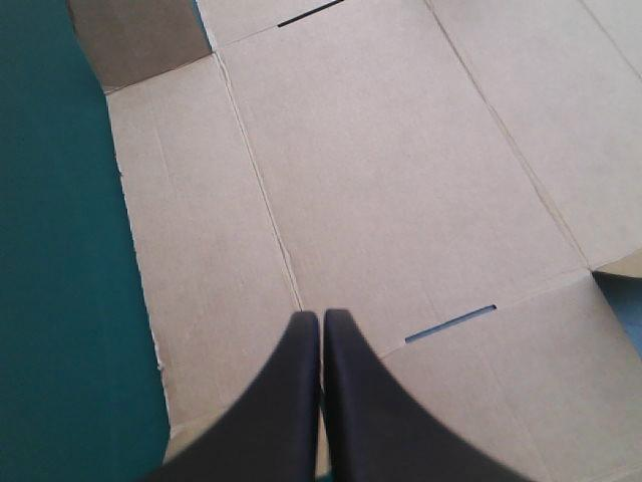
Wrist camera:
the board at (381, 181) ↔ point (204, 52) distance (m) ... 0.187
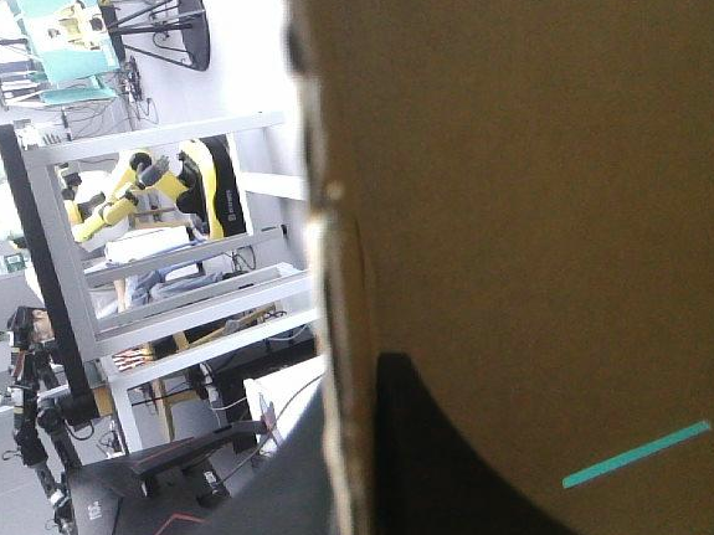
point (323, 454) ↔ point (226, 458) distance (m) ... 1.617
